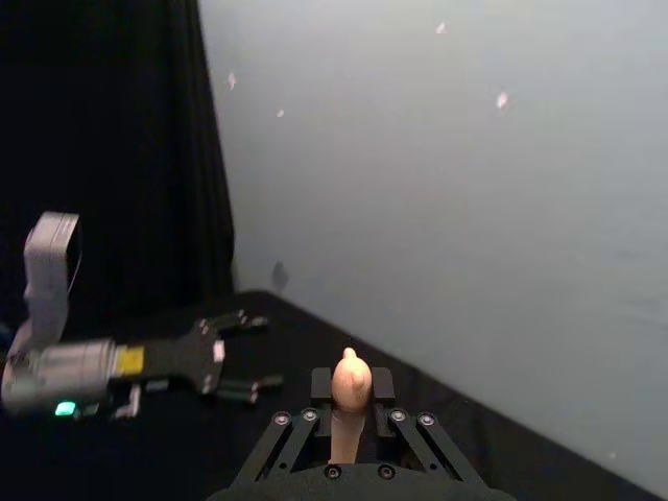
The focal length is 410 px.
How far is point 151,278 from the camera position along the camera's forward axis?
964 mm

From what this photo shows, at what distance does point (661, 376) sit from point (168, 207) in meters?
0.926

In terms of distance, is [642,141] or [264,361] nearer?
[642,141]

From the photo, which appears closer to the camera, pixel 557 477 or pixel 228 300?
pixel 557 477

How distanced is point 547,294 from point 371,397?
1.131 feet

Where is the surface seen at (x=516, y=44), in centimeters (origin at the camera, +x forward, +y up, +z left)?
(39.9, 20.2, -18.0)

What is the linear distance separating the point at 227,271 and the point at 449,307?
654mm

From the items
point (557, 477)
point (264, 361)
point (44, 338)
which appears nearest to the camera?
point (44, 338)

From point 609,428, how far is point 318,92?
571mm

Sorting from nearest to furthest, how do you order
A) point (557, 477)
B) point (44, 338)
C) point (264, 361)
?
point (44, 338) → point (557, 477) → point (264, 361)

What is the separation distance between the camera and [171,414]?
1.657 ft

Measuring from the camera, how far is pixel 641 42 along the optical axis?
1.064 feet

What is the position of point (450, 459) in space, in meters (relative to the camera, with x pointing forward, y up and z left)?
(0.116, -0.060, -0.034)

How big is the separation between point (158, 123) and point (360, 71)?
1.804 feet

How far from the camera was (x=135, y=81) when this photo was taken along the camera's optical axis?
870mm

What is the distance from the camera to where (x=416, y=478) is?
0.096 meters

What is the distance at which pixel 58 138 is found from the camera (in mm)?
802

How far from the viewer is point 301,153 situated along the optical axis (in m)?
0.716

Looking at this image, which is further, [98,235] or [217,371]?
[98,235]

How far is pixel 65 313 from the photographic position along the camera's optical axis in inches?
12.39

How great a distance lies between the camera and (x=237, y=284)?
1.046 m

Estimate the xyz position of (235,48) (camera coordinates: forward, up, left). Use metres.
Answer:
(0.822, 0.408, 0.194)

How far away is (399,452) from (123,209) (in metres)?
0.920
